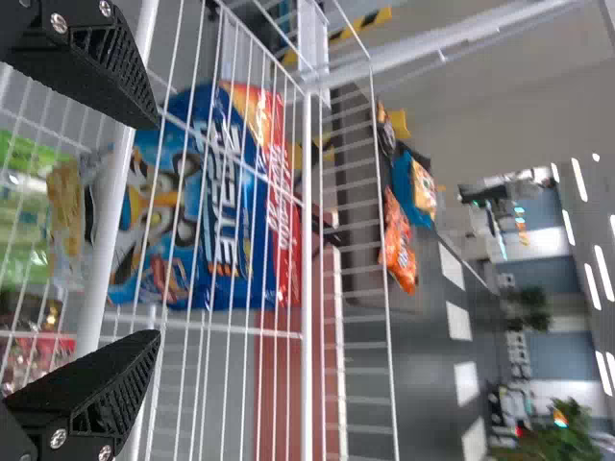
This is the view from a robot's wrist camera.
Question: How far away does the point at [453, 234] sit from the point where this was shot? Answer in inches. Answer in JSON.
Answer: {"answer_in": 235}

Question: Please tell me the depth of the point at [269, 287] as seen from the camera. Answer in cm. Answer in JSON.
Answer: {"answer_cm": 43}

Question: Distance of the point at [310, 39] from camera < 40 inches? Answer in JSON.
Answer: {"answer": false}

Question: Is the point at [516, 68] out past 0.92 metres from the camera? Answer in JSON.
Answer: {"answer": true}

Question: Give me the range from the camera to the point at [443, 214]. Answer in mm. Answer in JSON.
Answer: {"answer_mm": 5840}

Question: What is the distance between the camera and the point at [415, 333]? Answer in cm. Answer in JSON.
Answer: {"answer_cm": 395}

